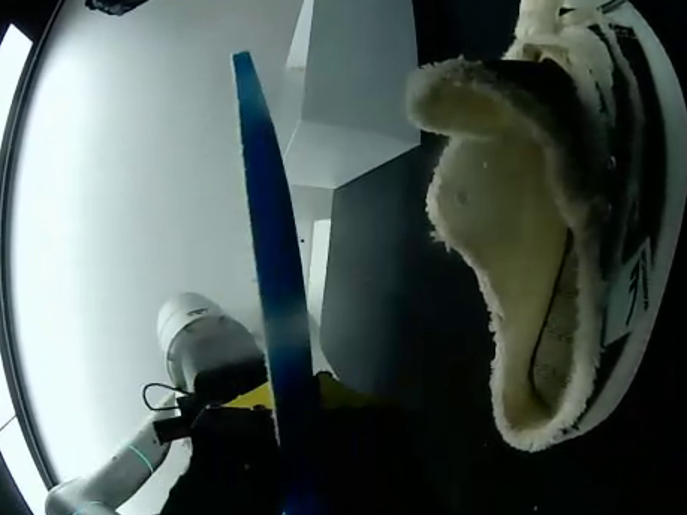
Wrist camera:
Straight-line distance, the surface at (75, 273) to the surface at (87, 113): 862 mm.
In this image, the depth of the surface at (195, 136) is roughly 1315 mm.
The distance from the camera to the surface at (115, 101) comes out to 1165 mm.
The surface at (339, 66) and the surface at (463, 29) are 147 mm apart.
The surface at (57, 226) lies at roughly 1120 mm from the camera.
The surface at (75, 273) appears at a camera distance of 1167 mm.
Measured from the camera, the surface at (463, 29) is 246 mm away.
